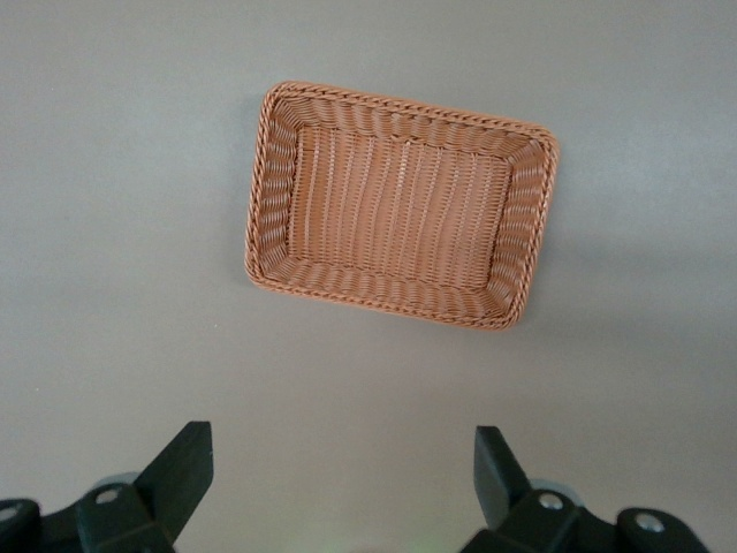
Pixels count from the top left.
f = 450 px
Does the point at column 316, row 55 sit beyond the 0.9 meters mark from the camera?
no
